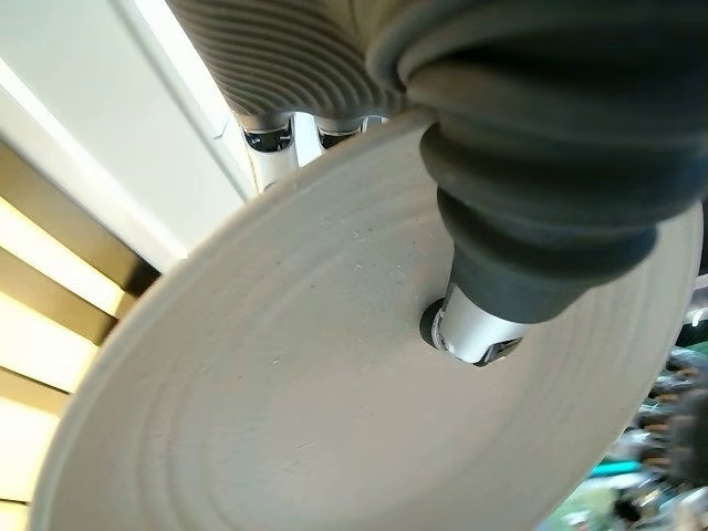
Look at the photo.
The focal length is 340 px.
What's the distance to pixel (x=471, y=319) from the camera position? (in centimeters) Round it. 9 centimeters
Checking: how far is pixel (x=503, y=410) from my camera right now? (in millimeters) 171 millimeters
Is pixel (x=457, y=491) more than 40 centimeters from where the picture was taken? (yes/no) No
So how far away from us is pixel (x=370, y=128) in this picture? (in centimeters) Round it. 7 centimeters
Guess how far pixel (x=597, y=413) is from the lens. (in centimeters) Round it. 17 centimeters
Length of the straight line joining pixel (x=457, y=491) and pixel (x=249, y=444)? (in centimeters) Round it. 12 centimeters
